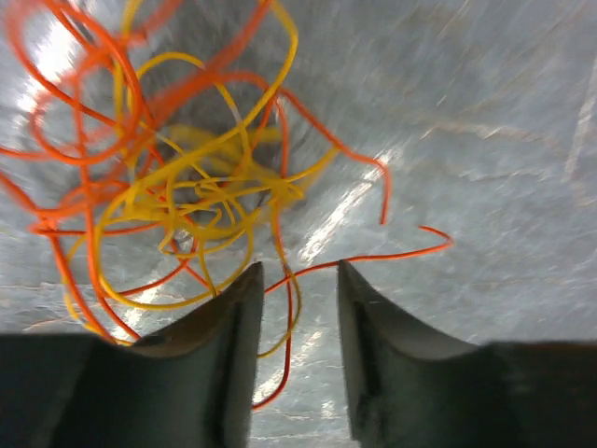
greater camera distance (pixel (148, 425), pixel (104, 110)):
pixel (104, 110)
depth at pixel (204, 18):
107 mm
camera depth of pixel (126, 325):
160 mm
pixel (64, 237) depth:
132 mm
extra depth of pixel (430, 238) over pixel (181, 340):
117 mm
